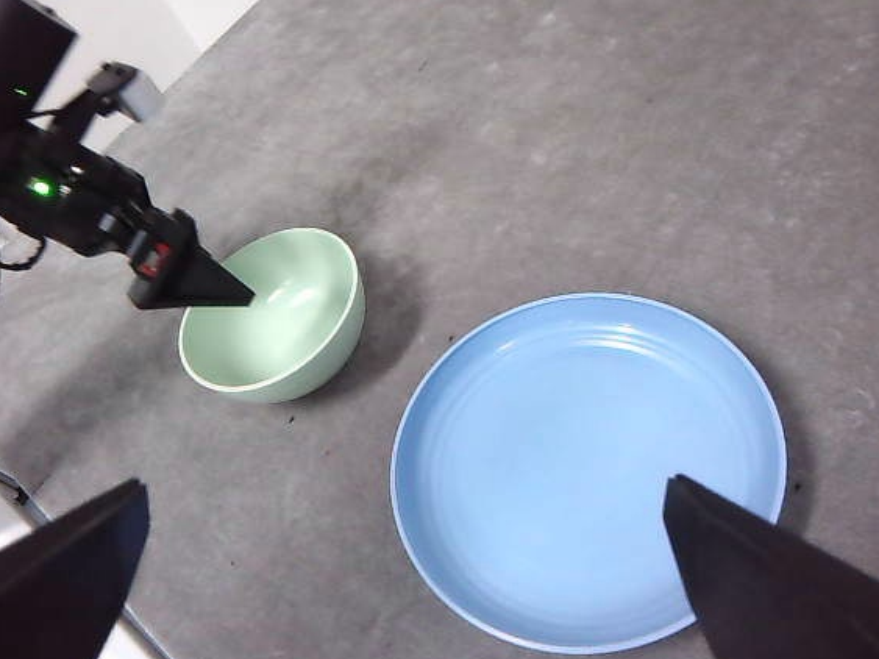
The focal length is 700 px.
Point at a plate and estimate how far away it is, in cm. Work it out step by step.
Pixel: (589, 466)
Opposite edges: (462, 616), (704, 322)
Size in the image = √((704 - 462)² + (616 - 322)²) = 381 px
Actual size ≈ 19.5 cm
Depth = focal length × actual size / size in the image = 700 × 19.5 / 381 = 35.8 cm
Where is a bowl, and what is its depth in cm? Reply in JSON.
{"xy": [278, 317], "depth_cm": 52.7}
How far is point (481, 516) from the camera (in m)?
0.384
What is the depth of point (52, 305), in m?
0.658
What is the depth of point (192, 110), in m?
0.781
